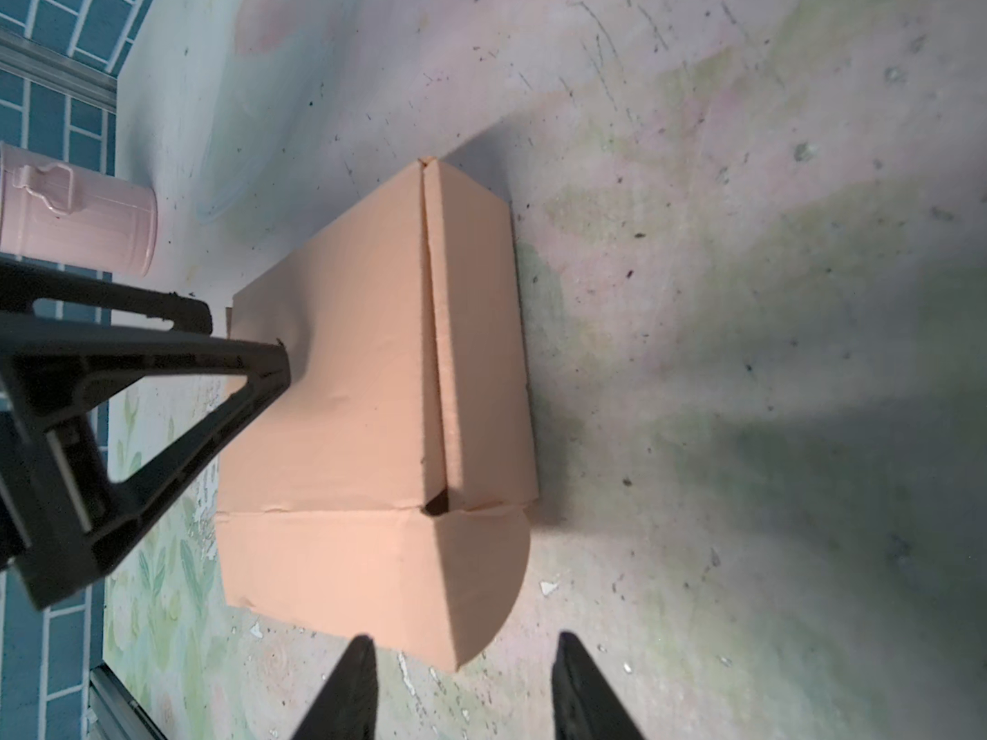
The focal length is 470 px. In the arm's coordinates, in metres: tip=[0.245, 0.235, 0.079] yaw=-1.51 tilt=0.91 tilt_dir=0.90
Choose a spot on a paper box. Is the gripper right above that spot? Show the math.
Paper box: at (378, 482)
Going straight down, the gripper lands at: (512, 626)
Error right in the image: about -0.029 m
Error up in the image: about 0.029 m
Image right, in the arm's axes = (cos(yaw), sin(yaw)) = (cos(-1.51), sin(-1.51)) = (0.061, -0.998)
Image up, in the arm's axes = (-sin(yaw), cos(yaw)) = (0.998, 0.061)
Move = error right * image right + error up * image up = -0.029 * (0.061, -0.998) + 0.029 * (0.998, 0.061) = (0.027, 0.031) m
Target = tip + move = (0.245, 0.235) + (0.027, 0.031) = (0.272, 0.266) m
Length of the move = sqrt(0.027^2 + 0.031^2) = 0.041 m
Lined up (within 0.02 m)? 0.041 >= 0.02, so no
